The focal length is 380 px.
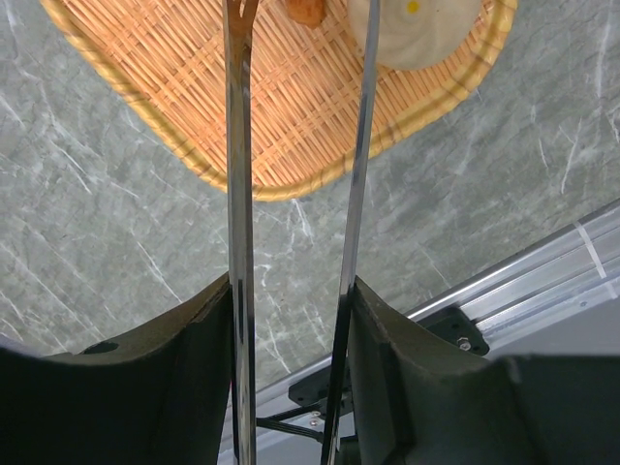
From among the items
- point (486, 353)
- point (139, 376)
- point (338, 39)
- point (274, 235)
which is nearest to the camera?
point (139, 376)

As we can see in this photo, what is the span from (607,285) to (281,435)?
1.248 feet

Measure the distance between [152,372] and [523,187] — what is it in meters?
0.269

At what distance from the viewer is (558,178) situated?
256mm

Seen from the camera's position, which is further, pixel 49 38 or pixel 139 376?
pixel 49 38

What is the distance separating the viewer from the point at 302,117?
0.223m

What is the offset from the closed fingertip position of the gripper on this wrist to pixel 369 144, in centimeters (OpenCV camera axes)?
(4.1, -6.9, 6.9)

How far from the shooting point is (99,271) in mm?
314

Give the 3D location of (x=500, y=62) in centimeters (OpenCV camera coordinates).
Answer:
(10.9, -9.8, 21.4)

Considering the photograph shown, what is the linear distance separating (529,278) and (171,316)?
0.992ft

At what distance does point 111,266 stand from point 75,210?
2.19 inches

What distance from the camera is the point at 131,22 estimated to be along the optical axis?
0.192m

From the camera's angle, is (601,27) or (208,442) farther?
(601,27)

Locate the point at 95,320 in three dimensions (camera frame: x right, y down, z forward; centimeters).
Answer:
(-19.9, 8.0, 35.1)

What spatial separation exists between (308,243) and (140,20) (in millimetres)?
176

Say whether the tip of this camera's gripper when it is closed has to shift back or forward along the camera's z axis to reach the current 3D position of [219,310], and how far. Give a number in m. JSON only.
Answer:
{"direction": "back", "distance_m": 0.040}

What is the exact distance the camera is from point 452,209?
27.3 cm

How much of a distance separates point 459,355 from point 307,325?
28.5 centimetres

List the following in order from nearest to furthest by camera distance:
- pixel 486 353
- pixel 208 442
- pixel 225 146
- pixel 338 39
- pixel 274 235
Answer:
pixel 208 442, pixel 338 39, pixel 225 146, pixel 274 235, pixel 486 353

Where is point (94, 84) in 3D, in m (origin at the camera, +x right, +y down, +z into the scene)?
(-0.129, -0.090, 0.226)

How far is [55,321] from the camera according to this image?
35.3cm

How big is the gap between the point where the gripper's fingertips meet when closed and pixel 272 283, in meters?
0.172

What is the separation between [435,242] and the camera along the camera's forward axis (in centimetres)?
29.0

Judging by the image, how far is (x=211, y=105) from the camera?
0.717 feet

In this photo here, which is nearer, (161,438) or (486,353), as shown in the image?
(161,438)

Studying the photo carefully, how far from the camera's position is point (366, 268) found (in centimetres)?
30.7

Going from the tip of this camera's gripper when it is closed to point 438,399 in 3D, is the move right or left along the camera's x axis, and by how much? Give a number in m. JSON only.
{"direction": "right", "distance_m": 0.022}
